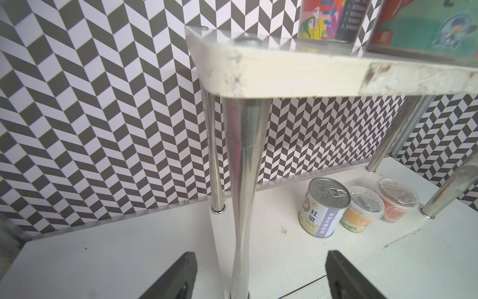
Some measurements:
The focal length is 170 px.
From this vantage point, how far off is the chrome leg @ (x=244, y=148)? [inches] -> 3.4
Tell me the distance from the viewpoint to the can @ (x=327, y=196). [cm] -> 29.4
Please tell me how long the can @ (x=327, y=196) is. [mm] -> 107
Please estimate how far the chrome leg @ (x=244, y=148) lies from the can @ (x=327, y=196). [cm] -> 25.4
